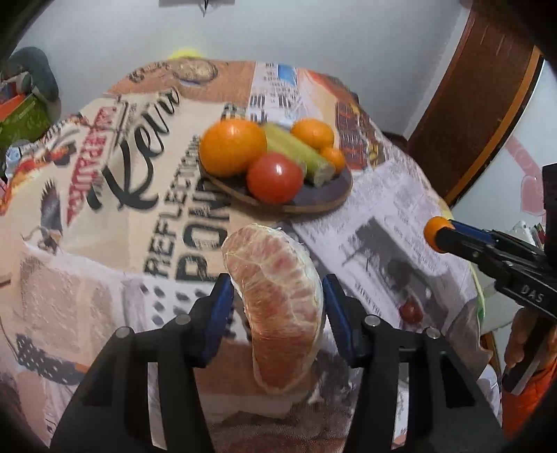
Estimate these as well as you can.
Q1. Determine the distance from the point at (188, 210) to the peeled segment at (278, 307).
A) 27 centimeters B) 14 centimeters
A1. B

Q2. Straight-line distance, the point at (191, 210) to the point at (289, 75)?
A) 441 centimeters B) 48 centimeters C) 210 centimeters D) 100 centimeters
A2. B

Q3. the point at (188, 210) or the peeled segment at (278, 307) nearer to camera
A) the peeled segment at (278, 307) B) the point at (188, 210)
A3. A

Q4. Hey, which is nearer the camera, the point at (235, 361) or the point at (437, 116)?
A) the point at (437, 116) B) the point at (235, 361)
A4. B

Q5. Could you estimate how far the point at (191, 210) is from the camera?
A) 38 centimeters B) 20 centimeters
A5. B

